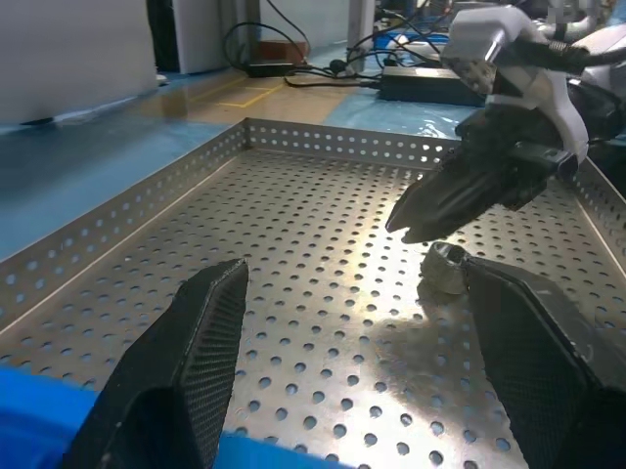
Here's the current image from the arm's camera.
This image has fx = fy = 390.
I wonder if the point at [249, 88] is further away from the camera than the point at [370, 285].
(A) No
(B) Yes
B

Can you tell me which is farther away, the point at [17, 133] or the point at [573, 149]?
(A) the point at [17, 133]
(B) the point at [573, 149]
A

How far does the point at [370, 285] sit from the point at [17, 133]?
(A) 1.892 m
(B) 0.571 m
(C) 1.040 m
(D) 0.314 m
B

